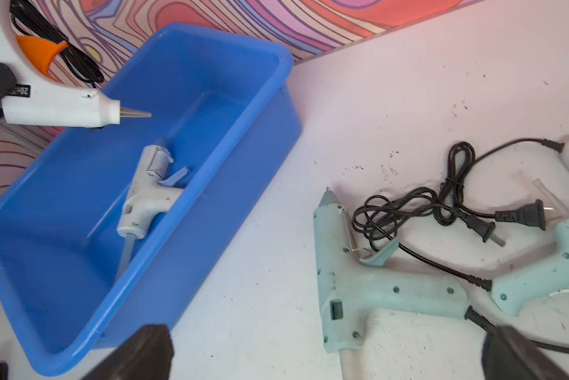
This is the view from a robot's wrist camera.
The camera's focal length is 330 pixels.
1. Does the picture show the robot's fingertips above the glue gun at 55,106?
no
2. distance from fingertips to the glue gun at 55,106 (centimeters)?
28.9
